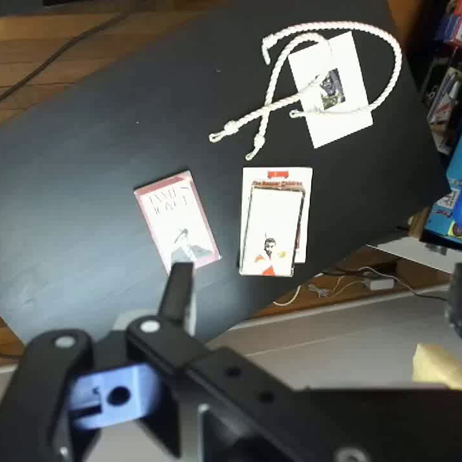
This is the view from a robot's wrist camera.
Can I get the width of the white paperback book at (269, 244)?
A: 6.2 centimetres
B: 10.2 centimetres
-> B
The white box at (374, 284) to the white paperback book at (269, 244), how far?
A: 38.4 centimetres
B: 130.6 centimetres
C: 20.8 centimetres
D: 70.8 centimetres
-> D
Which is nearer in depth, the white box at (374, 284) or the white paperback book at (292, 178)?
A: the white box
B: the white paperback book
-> B
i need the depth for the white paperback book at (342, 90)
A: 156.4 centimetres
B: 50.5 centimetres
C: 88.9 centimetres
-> C
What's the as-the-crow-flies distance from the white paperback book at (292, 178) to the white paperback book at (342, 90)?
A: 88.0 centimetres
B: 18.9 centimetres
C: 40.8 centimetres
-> B
